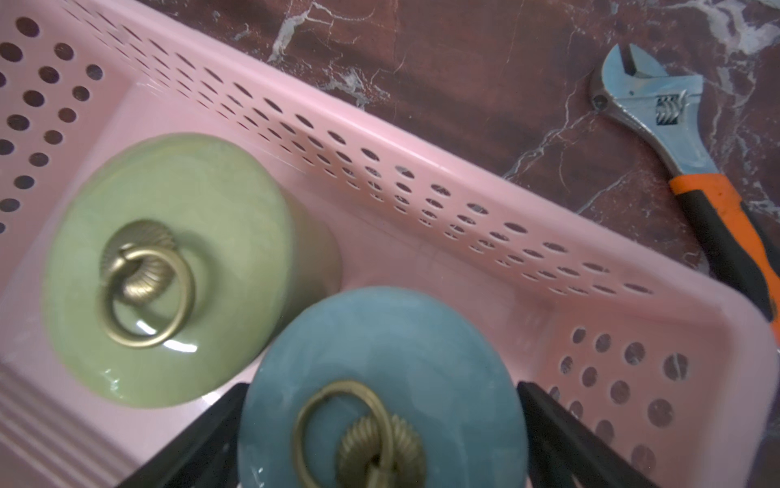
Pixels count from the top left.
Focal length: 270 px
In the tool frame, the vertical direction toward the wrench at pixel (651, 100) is up.
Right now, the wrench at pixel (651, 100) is 0.21m from the gripper tips.
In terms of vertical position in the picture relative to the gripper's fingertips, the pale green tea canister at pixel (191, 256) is further up.
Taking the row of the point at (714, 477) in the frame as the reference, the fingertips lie above it.
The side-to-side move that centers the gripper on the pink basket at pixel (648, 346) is 0.10m right.
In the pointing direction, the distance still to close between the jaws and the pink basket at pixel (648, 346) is 0.01m.
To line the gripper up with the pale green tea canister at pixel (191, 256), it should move 0.05m left and 0.05m up.
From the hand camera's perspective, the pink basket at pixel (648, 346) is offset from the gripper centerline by 0.01m up.
